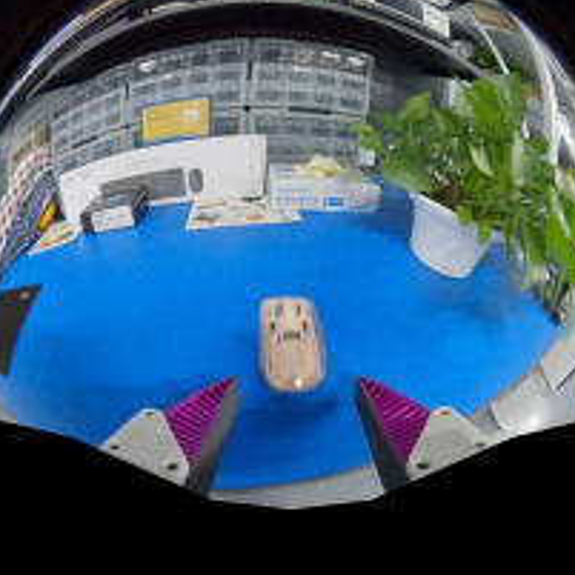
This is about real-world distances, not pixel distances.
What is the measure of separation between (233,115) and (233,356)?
495 millimetres

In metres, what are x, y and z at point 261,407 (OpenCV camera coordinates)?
(-0.022, 0.100, 0.190)

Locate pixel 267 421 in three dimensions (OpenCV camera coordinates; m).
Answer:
(-0.017, 0.108, 0.181)

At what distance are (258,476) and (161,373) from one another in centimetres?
12.8

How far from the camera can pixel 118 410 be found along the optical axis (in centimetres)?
16.6

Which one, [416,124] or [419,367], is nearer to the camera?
[419,367]

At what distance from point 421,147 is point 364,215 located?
0.668ft

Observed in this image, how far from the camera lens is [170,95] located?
379mm

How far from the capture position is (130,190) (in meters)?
0.43

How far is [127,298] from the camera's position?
27.3 cm

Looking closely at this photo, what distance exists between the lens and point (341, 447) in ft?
0.54

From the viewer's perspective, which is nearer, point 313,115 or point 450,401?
point 450,401

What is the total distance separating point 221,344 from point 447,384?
0.23m

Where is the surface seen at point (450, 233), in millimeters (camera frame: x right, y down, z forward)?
(228, -75, 291)

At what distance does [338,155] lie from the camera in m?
0.55

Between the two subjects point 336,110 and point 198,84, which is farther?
point 336,110

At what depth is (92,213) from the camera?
1.219 ft

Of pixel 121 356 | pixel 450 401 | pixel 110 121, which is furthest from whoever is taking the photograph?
pixel 110 121

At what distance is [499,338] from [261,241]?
38.8cm

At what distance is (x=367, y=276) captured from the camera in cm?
33.2

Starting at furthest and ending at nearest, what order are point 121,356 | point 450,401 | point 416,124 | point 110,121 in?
point 110,121 → point 416,124 → point 121,356 → point 450,401

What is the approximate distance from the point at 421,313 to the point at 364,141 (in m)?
0.25

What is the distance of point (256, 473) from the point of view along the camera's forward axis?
0.479 feet
